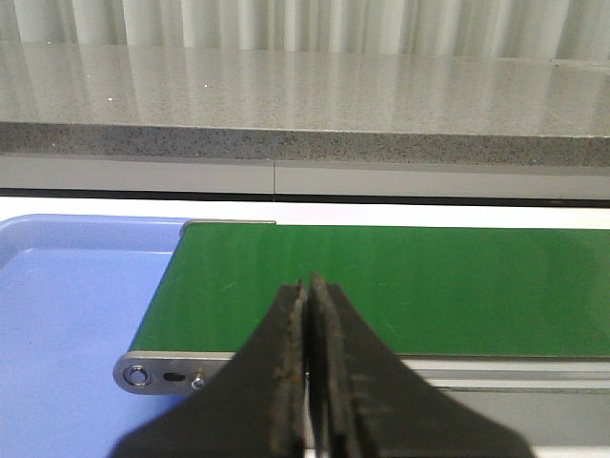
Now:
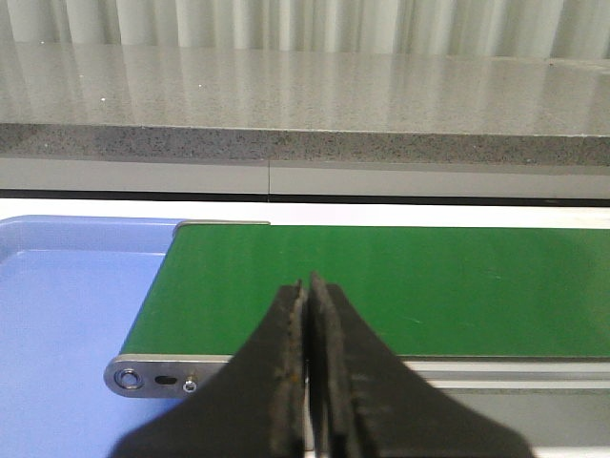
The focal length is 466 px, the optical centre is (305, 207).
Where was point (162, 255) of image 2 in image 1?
[169, 253]
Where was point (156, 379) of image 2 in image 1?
[165, 376]
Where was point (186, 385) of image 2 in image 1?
[194, 383]
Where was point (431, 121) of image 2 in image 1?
[436, 122]
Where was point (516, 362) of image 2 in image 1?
[520, 361]
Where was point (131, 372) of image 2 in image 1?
[139, 369]
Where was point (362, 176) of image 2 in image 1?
[367, 176]
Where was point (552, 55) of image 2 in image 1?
[557, 56]
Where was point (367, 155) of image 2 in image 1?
[372, 155]
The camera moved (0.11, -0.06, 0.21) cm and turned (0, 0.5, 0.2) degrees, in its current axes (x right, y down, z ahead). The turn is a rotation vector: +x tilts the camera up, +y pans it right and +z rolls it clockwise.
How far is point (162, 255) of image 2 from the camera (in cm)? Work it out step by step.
Same point in image 1: (169, 253)
Lens distortion: small
Corrected for the turn = (169, 253) rotated by (0, -0.5, -0.2) degrees = (165, 254)
Shift in x = 165 - 162 = 3 px, too small to triangulate
Depth by eye ≈ 46.7 cm
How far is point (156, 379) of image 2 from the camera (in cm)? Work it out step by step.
Same point in image 1: (165, 376)
Lens distortion: small
Corrected for the turn = (165, 376) rotated by (0, -0.5, -0.2) degrees = (161, 377)
Shift in x = 161 - 156 = 5 px, too small to triangulate
Depth by eye ≈ 25.7 cm
